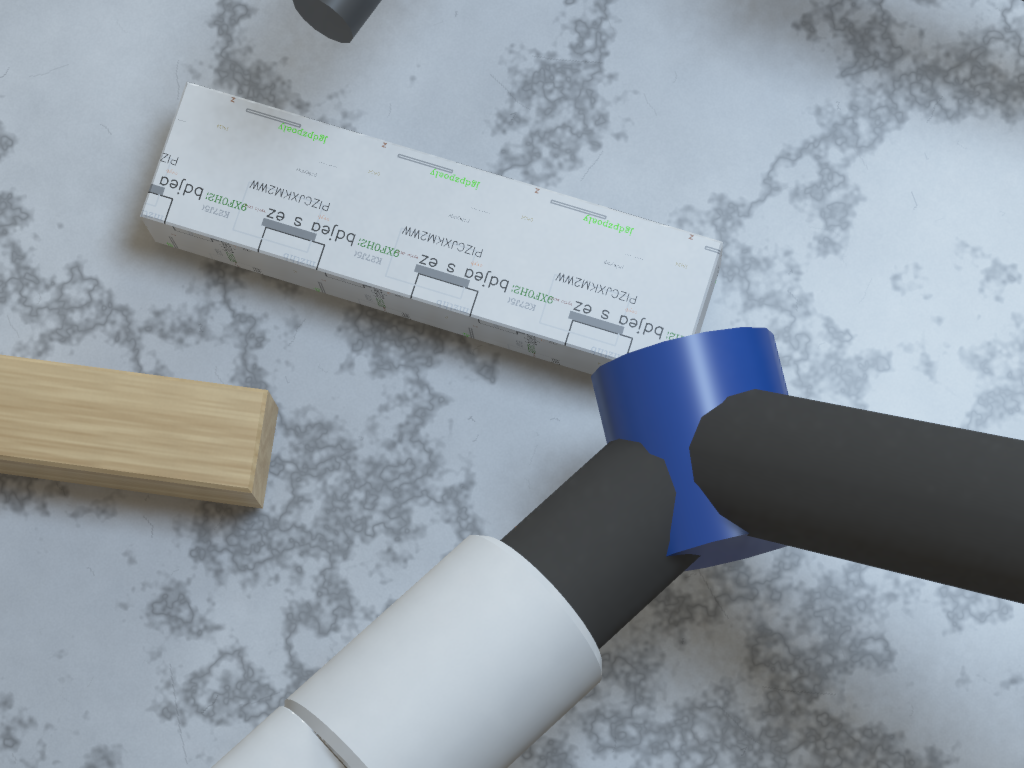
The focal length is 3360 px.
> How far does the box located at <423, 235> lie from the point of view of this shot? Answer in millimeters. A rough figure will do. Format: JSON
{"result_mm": 1089}
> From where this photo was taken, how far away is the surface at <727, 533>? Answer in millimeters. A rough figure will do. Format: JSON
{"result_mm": 989}
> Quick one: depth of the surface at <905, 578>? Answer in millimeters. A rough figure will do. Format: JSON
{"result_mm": 1101}
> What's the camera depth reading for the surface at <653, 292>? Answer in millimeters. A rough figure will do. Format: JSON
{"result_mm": 1083}
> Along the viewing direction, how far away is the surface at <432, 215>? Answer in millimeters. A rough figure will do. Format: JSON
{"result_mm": 1090}
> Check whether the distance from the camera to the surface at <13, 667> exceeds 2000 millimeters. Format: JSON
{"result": false}
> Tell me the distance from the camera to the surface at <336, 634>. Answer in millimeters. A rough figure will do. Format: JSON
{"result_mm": 1104}
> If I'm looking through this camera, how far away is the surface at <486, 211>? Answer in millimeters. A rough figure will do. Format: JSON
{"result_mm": 1090}
